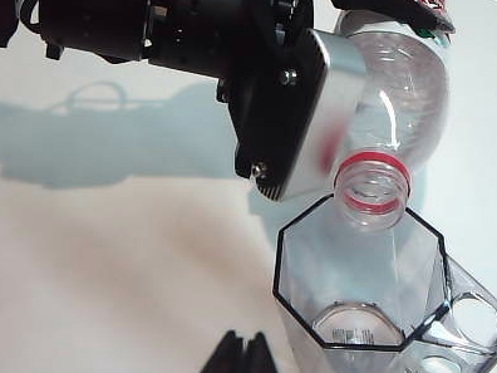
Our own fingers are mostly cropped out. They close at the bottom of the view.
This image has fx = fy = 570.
Question: what's the side-to-side gap from the fingers to the bottle at <400, 112>
Answer: Seen from the wrist camera, the bottle at <400, 112> is offset from the fingertips by 5.0 cm to the right.

Question: How far ahead of the fingertips, in the direction they point, is the bottle at <400, 112>?
Answer: In the pointing direction, the distance still to close between the jaws and the bottle at <400, 112> is 16.0 cm.

